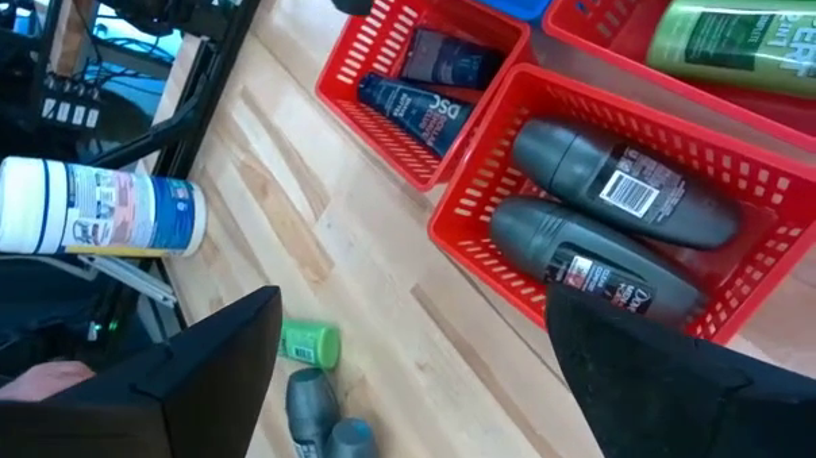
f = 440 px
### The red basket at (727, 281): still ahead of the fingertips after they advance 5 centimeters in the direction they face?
yes

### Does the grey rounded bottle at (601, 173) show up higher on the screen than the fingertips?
yes

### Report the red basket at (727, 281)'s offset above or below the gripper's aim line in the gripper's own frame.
down by 4.0 centimeters

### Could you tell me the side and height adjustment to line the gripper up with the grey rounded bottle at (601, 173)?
right by 10.1 centimeters and up by 0.7 centimeters

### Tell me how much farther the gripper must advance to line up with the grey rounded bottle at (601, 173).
12.3 centimeters

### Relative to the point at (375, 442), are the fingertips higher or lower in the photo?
higher

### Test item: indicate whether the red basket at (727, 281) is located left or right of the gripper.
right

